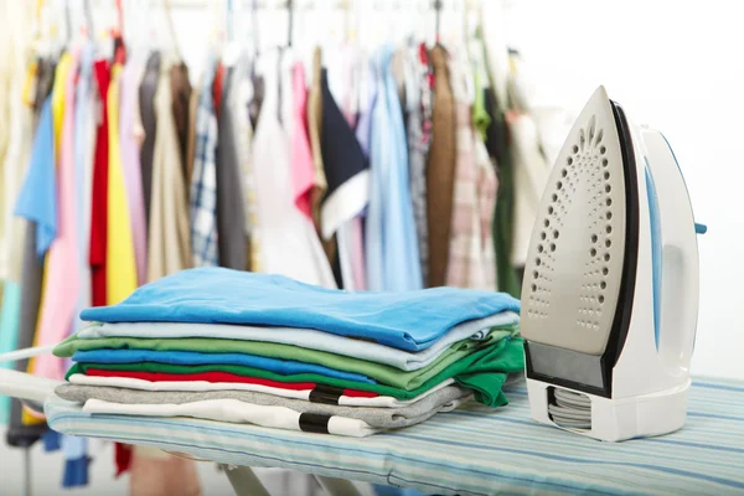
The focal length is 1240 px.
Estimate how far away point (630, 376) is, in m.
0.932
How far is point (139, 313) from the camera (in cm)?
102.5
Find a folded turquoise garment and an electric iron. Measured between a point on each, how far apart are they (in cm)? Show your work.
Folded turquoise garment: pixel (304, 305), depth ≈ 102.6 cm
Electric iron: pixel (610, 283), depth ≈ 92.7 cm
Gap in the image plane ≈ 23.6 cm
Depth gap = 102.6 - 92.7 = 9.9 cm
Distance = √(gap in the image plane² + depth gap²) = √(23.6² + 9.9²) = 25.6 cm
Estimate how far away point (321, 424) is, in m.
0.952
